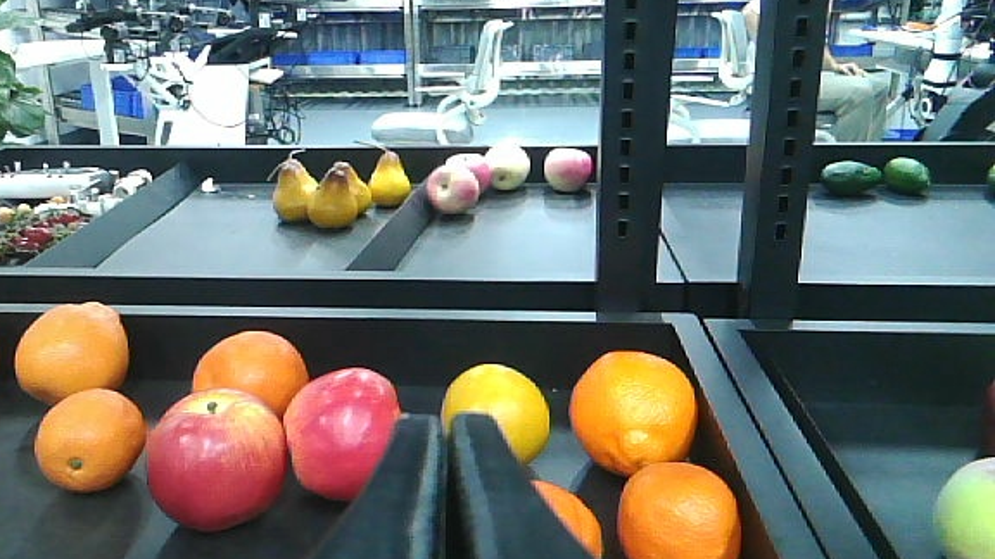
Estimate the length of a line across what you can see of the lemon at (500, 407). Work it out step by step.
True size ~ 8.0 cm
Edges: (450, 386), (550, 429)
Size in pixels = sqrt((550 - 450)**2 + (429 - 386)**2) = 109 px
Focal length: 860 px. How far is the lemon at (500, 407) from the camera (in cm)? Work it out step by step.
Depth = focal length * true size / size in pixels = 860 * 8.0 / 109 = 63.1 cm
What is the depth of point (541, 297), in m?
0.871
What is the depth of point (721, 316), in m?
0.853
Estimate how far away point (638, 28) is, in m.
0.712
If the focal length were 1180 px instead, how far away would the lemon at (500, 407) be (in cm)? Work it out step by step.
Depth = focal length * true size / size in pixels = 1180 * 8.0 / 109 = 86.6 cm
